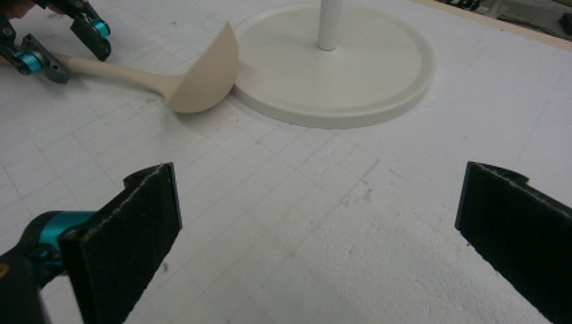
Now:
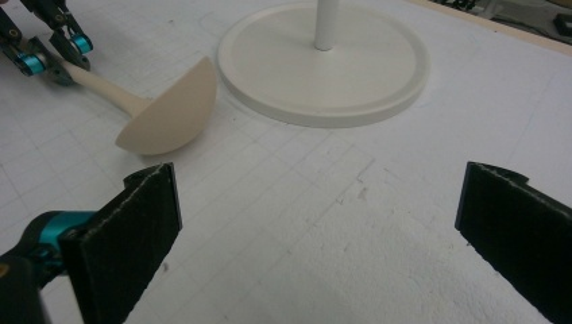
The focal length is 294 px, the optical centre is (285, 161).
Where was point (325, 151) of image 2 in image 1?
[329, 152]
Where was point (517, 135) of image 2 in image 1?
[525, 135]
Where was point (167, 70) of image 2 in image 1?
[170, 72]
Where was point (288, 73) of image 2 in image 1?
[291, 73]
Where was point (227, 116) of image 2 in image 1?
[230, 117]
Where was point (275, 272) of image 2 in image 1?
[279, 275]
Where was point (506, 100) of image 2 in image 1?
[514, 100]
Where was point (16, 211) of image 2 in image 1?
[18, 213]
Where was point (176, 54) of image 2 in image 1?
[178, 55]
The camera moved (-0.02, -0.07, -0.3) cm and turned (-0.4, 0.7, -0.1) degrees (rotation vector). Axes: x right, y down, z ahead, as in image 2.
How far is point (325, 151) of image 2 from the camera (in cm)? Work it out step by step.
Match in image 1: (329, 152)
Lens distortion: small
Corrected for the turn = (329, 152) rotated by (0.4, -0.7, 0.1) degrees = (325, 150)
Parallax in y = 150 − 151 = -1 px, too small to triangulate
Depth by eye ≈ 21.8 cm
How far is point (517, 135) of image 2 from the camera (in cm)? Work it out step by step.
Match in image 1: (525, 135)
Lens distortion: small
Corrected for the turn = (525, 135) rotated by (0.4, -0.7, 0.1) degrees = (519, 134)
Parallax in x = 519 − 517 = 2 px, too small to triangulate
Depth by eye ≈ 23.0 cm
